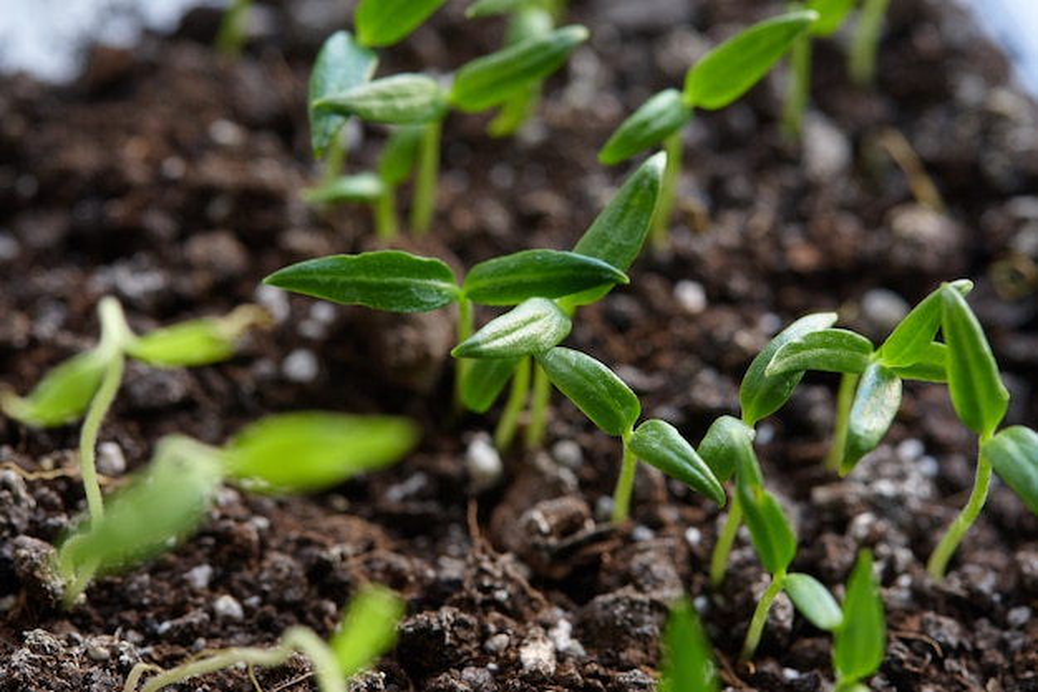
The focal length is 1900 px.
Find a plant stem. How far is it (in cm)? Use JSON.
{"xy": [962, 518], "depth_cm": 19.9}
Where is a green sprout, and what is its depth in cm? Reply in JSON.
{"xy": [209, 468], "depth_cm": 16.7}
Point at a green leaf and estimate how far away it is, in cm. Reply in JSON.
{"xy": [372, 281], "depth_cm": 19.7}
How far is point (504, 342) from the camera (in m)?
0.188
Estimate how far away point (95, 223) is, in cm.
25.9
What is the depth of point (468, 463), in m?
0.228
